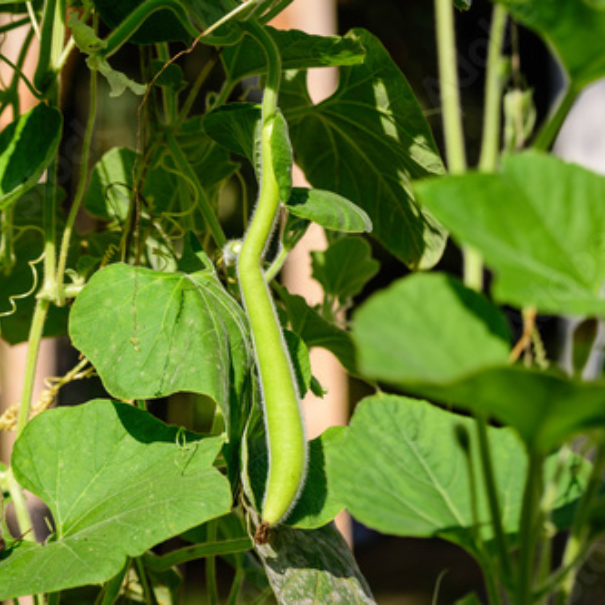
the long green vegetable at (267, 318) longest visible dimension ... 0.317 m
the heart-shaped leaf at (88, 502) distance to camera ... 0.992 m
